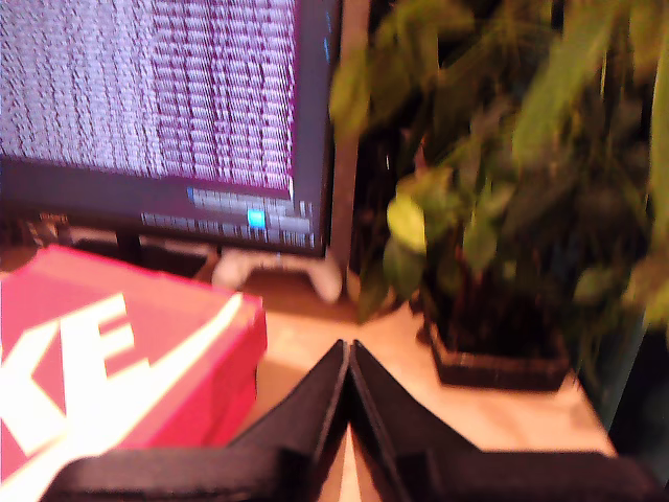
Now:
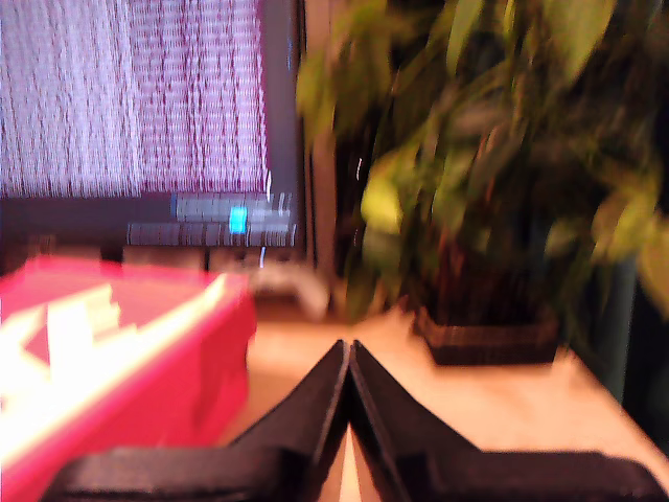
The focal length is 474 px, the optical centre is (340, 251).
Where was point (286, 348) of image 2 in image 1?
[297, 344]
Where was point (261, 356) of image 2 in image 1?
[272, 351]
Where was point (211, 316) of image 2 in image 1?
[227, 350]
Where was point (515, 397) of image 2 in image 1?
[518, 430]
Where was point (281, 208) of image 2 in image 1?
[302, 216]
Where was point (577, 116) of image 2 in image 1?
[633, 164]
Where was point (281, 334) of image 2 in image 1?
[292, 325]
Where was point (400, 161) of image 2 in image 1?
[433, 182]
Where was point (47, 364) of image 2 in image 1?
[65, 407]
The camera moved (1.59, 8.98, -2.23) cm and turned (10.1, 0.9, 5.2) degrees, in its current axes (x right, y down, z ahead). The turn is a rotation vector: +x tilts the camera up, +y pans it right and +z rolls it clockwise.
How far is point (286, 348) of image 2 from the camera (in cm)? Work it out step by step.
Match in image 1: (297, 344)
Lens distortion: small
Without the rotation = (297, 344) rotated by (-10.1, -0.9, -5.2) degrees = (300, 439)
Shift in y = 439 − 348 = 91 px
Pixels from centre = 439 − 251 = 188 px
Depth = (focal length × move down − pixels from centre × move ahead) / shift = (474 × 8.98 − 188 × (-2.23)) / 91 = (4256.52 − (-419.24)) / 91 = 4675.76 / 91 = 51.4 cm
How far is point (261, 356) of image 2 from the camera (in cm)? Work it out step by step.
Match in image 1: (272, 351)
Lens distortion: small
Without the rotation = (272, 351) rotated by (-10.1, -0.9, -5.2) degrees = (274, 449)
Shift in y = 449 − 356 = 93 px
Pixels from centre = 449 − 251 = 198 px
Depth = (focal length × move down − pixels from centre × move ahead) / shift = (474 × 8.98 − 198 × (-2.23)) / 93 = (4256.52 − (-441.54)) / 93 = 4698.06 / 93 = 50.5 cm
